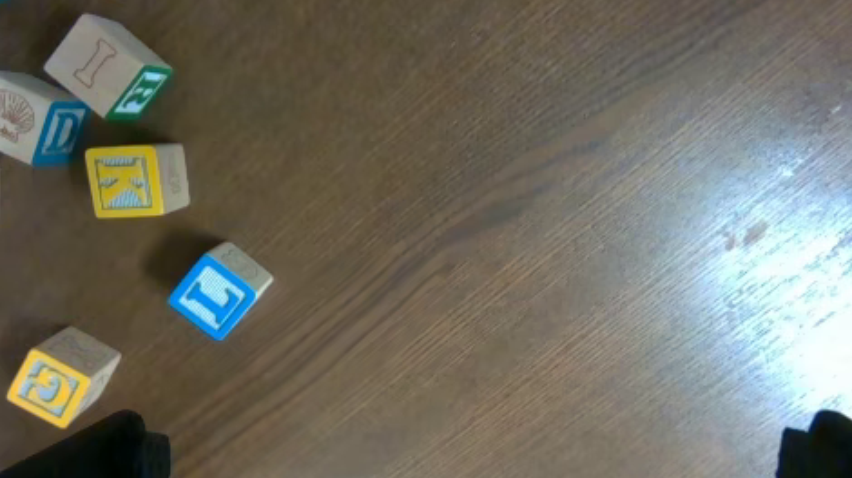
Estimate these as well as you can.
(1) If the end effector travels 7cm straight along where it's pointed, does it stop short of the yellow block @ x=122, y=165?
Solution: Yes
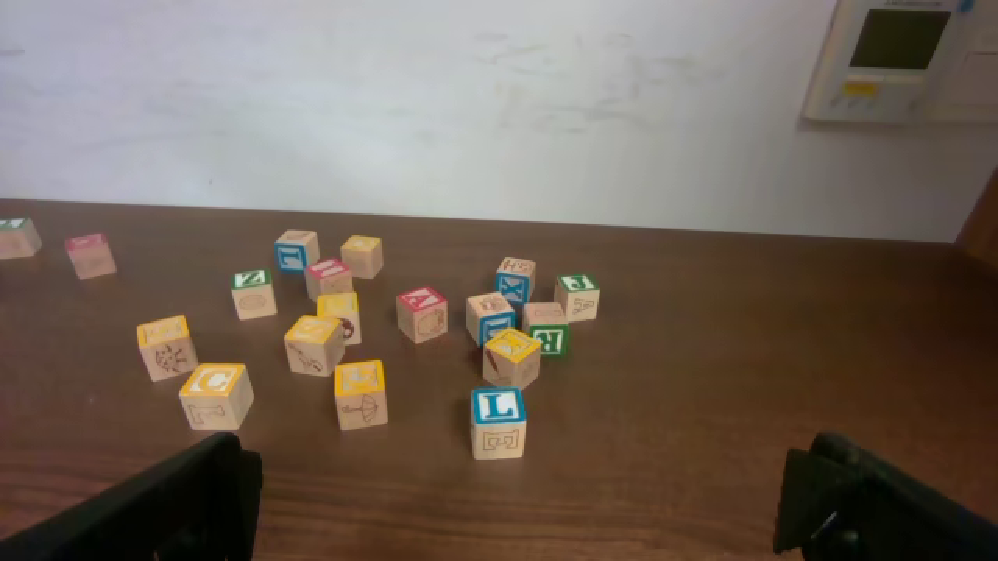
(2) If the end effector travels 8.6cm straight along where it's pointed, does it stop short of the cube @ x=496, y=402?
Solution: Yes
